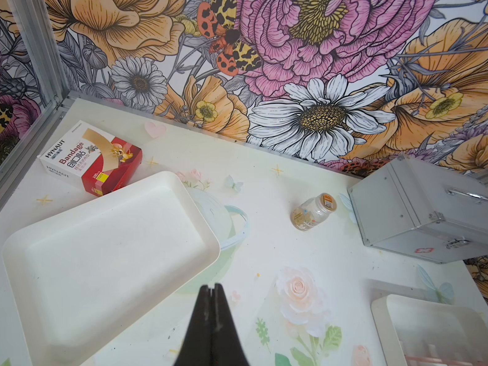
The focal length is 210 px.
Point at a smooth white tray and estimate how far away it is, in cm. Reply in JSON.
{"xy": [96, 263], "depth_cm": 33.0}
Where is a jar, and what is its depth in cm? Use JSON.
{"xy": [313, 212], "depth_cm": 43.7}
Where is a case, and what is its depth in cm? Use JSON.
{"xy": [428, 214], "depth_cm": 40.5}
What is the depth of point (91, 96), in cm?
53.5
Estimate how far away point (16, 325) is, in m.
0.27
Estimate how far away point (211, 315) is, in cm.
7.4
